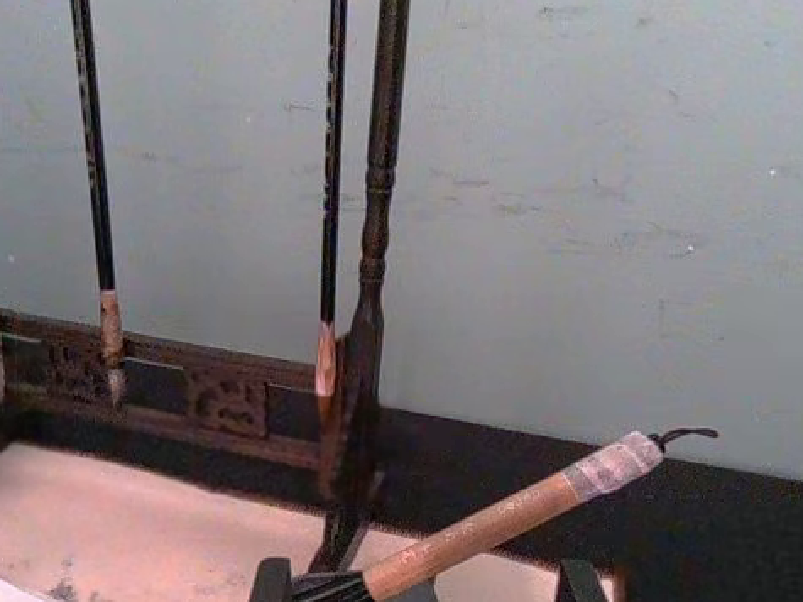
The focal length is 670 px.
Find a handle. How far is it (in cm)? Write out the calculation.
Pixel: (626, 460)
Edges: (369, 591), (655, 445)
Span in the image = √((655 - 369)² + (591 - 445)²) = 321 px
Physical span ≈ 11.4 cm
Depth = focal length × physical span / span in the image = 670 × 11.4 / 321 = 23.8 cm
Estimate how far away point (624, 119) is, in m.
0.42
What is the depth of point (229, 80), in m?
0.47
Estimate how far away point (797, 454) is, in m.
0.47
